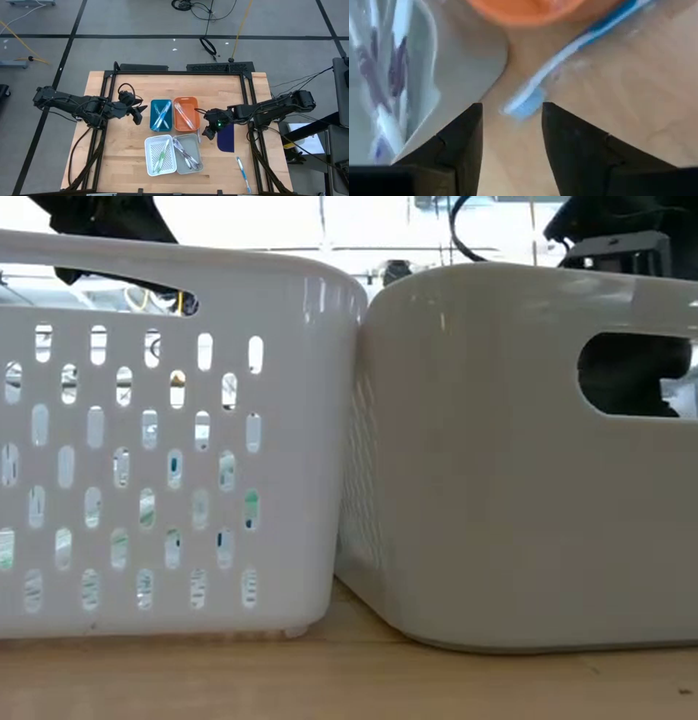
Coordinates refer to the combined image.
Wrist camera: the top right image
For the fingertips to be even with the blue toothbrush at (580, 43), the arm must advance 5.9 cm.
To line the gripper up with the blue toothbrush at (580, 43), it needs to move 4.8 cm right.
